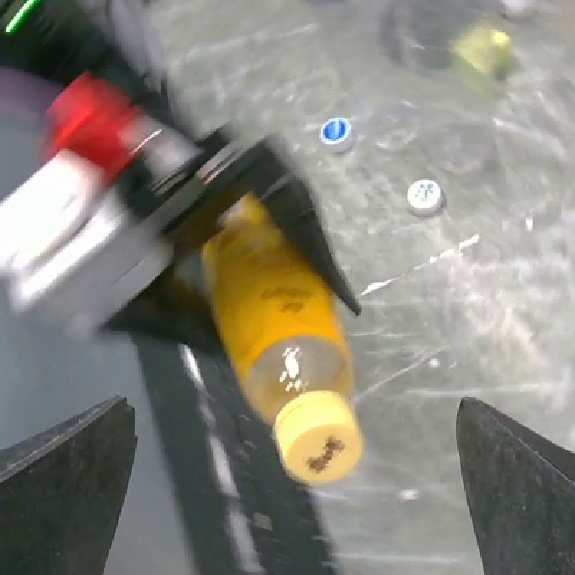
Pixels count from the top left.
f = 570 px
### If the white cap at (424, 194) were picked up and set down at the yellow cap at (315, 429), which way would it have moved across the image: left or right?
Left

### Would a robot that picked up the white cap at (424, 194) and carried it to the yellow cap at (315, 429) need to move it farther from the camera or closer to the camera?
Closer

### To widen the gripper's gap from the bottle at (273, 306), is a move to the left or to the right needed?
Right

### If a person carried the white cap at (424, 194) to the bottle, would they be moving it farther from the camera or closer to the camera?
Closer

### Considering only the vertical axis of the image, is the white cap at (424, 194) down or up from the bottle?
Up

